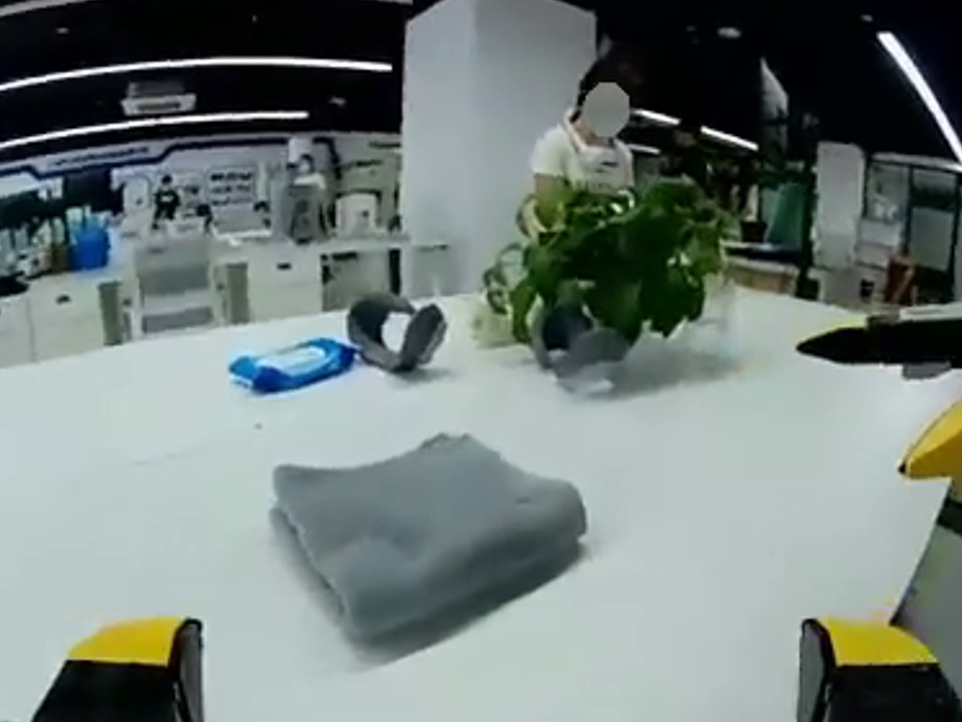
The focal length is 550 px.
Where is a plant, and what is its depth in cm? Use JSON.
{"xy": [630, 259], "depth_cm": 74.5}
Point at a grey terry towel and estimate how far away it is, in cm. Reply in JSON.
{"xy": [434, 529], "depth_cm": 34.4}
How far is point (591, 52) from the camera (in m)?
3.515
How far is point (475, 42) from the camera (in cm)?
305.6
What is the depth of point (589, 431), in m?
0.599
